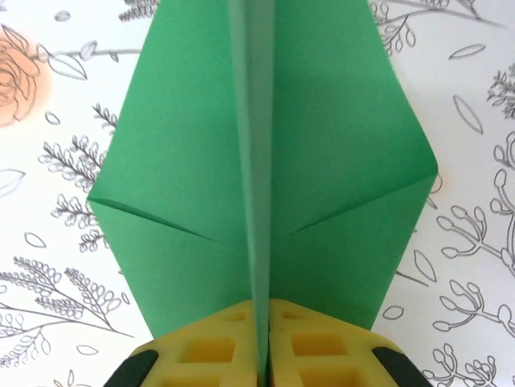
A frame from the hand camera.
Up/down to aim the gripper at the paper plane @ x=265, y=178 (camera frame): up
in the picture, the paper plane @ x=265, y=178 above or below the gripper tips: above
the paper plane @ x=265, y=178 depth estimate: 9 centimeters
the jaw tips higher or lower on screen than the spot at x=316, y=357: higher
